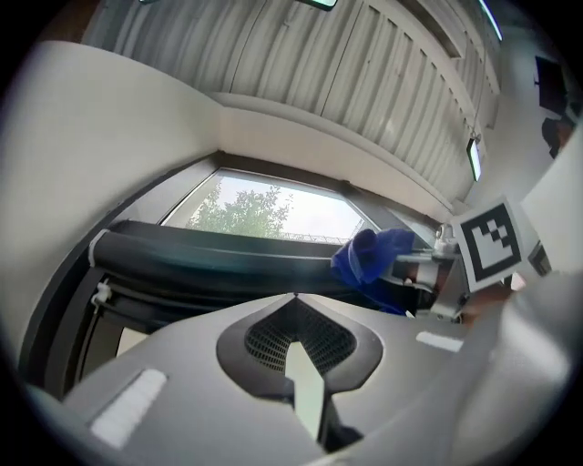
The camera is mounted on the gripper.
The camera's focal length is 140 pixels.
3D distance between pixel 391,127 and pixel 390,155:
34.9 centimetres.
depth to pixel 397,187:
120.0 centimetres.
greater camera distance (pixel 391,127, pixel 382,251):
Pixel 391,127.
